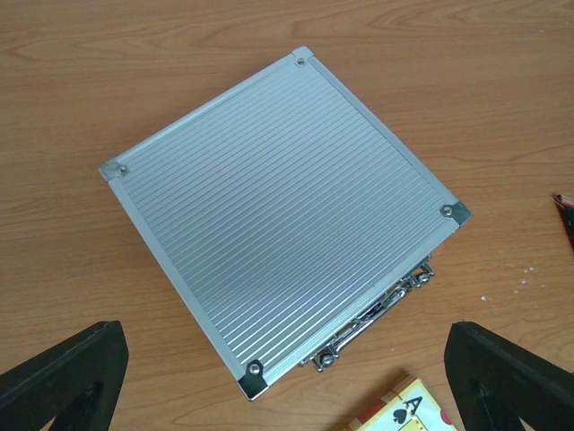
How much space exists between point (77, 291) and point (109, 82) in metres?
0.218

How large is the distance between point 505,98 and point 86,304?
46.2 cm

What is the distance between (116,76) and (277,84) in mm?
196

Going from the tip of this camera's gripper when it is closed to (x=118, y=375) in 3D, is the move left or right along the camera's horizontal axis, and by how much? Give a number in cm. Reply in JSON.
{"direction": "left", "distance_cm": 4.4}

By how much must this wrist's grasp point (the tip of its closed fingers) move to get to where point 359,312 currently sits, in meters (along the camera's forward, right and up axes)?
(0.138, 0.050, -0.029)

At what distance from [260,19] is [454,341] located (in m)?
0.411

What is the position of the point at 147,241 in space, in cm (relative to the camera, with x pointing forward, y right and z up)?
(24.6, -9.6, -1.7)

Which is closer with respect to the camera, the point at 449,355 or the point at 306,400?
the point at 449,355

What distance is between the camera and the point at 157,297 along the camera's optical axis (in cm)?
30.1

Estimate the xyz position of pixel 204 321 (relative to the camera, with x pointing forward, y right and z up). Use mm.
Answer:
(228, -51, -68)

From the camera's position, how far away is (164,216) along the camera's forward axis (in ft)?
0.825

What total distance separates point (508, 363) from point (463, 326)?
19mm

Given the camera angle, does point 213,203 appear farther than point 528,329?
No

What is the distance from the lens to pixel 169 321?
0.295m

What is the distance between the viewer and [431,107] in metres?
0.369

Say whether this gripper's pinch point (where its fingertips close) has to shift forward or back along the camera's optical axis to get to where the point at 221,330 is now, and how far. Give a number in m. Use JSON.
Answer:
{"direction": "forward", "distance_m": 0.131}

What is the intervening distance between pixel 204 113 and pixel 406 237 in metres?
0.182

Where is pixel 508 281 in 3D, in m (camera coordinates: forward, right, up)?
(0.311, 0.202, -0.058)

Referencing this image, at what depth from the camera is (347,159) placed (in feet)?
0.866

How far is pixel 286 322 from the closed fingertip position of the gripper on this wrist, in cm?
13.7

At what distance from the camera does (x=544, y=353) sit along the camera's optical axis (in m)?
0.292

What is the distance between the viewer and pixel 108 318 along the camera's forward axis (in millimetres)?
294

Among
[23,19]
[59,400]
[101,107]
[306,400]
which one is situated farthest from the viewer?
[23,19]

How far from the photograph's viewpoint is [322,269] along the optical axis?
236mm

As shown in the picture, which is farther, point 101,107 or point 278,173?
point 101,107

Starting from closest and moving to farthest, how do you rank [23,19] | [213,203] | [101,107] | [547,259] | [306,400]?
[213,203] < [306,400] < [547,259] < [101,107] < [23,19]

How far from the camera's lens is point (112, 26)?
0.393 metres
